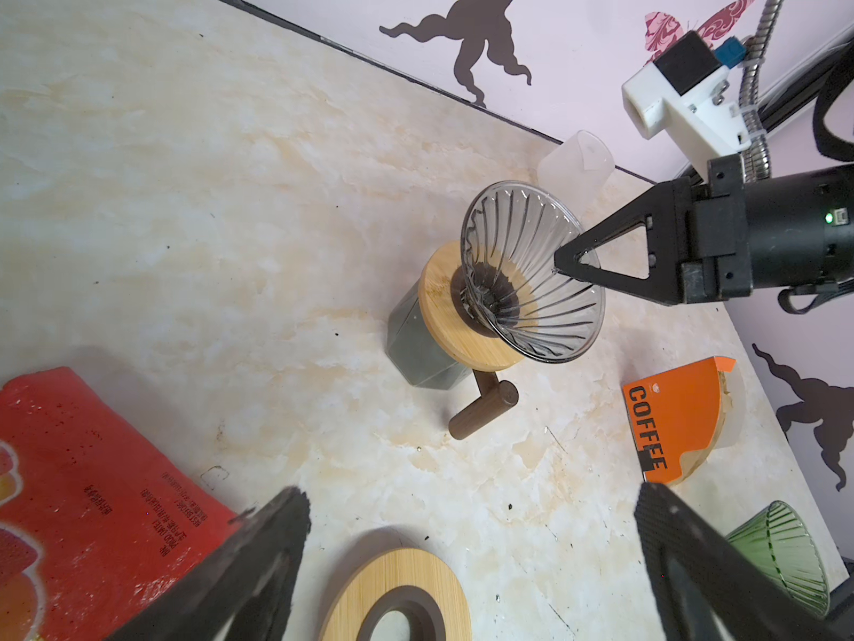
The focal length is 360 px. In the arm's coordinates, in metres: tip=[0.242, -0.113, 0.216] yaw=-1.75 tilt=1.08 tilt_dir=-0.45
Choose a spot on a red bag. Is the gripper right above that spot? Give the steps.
Red bag: at (63, 500)
Going straight down, the gripper lands at: (333, 531)
Gap right in the picture ≈ -0.131 m
Gap up in the picture ≈ 0.011 m
Picture right, in the arm's axes = (cos(yaw), sin(yaw)) = (cos(-1.75), sin(-1.75)) = (-0.178, -0.984)
Picture up, in the arm's axes = (-sin(yaw), cos(yaw)) = (0.984, -0.178)
Move = gap right × picture right + gap up × picture up = -0.131 × (-0.178, -0.984) + 0.011 × (0.984, -0.178) = (0.034, 0.127) m
New position = tip + move = (0.242, -0.113) + (0.034, 0.127) = (0.276, 0.014) m
Length of the move = √(0.034² + 0.127²) = 0.131 m
Lined up (within 0.02 m)? 0.131 ≥ 0.02, so no
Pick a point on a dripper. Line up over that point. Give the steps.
Dripper: at (529, 278)
Going straight down, the gripper lands at: (333, 531)
Gap right in the picture ≈ 0.089 m
Gap up in the picture ≈ 0.146 m
Picture right, in the arm's axes = (cos(yaw), sin(yaw)) = (cos(-1.75), sin(-1.75)) = (-0.178, -0.984)
Picture up, in the arm's axes = (-sin(yaw), cos(yaw)) = (0.984, -0.178)
Move = gap right × picture right + gap up × picture up = 0.089 × (-0.178, -0.984) + 0.146 × (0.984, -0.178) = (0.128, -0.114) m
New position = tip + move = (0.242, -0.113) + (0.128, -0.114) = (0.370, -0.227) m
Length of the move = √(0.128² + (-0.114)²) = 0.171 m
Lined up to begin with (within 0.02 m)? 0.171 ≥ 0.02, so no
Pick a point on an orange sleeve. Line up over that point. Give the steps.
Orange sleeve: at (673, 422)
Going straight down, the gripper lands at: (333, 531)
Gap right in the picture ≈ 0.342 m
Gap up in the picture ≈ 0.097 m
Picture right, in the arm's axes = (cos(yaw), sin(yaw)) = (cos(-1.75), sin(-1.75)) = (-0.178, -0.984)
Picture up, in the arm's axes = (-sin(yaw), cos(yaw)) = (0.984, -0.178)
Move = gap right × picture right + gap up × picture up = 0.342 × (-0.178, -0.984) + 0.097 × (0.984, -0.178) = (0.035, -0.354) m
New position = tip + move = (0.242, -0.113) + (0.035, -0.354) = (0.277, -0.467) m
Length of the move = √(0.035² + (-0.354)²) = 0.356 m
Lined up to begin with (within 0.02 m)? 0.356 ≥ 0.02, so no
